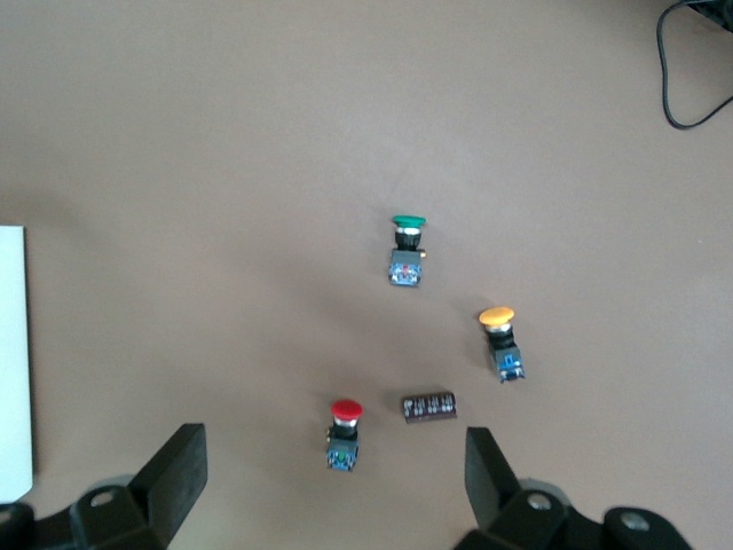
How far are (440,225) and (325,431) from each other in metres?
0.292

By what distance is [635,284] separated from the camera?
0.508 meters

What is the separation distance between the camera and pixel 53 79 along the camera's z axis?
529mm

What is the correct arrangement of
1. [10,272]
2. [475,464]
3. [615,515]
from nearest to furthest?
1. [615,515]
2. [475,464]
3. [10,272]

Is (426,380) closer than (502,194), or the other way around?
(502,194)

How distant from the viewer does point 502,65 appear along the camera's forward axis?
490mm

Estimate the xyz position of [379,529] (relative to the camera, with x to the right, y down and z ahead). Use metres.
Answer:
(0.013, 0.326, 0.567)

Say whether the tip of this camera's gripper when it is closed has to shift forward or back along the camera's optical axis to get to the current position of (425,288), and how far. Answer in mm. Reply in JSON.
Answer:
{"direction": "forward", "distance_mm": 364}

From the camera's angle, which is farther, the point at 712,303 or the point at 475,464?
the point at 712,303

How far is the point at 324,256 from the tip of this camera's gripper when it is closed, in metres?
0.380

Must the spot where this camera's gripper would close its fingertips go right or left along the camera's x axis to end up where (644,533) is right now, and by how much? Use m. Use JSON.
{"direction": "right", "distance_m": 0.068}

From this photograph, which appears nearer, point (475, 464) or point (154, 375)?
point (475, 464)

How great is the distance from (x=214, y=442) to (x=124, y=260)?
25.9 cm

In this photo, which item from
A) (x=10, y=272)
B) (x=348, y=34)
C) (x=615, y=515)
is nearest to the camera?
(x=615, y=515)

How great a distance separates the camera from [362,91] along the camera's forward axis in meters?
0.504

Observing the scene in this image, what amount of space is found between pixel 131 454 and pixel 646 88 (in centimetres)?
76.7

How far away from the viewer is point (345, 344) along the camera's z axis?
542 millimetres

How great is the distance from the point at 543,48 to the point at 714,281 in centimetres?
32.7

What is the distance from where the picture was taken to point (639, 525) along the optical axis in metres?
0.094

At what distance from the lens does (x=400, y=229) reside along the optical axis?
0.494 metres

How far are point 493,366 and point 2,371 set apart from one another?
0.597 meters

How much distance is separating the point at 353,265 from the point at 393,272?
5.7 cm

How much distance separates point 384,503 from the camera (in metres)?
0.563

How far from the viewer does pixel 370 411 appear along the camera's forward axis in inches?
21.65

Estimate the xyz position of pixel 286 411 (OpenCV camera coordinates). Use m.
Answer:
(-0.104, 0.170, 0.558)

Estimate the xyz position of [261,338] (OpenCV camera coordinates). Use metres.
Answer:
(-0.133, 0.077, 0.549)

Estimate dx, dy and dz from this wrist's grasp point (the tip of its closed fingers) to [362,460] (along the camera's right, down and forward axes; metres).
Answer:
(0.002, 0.172, 0.394)
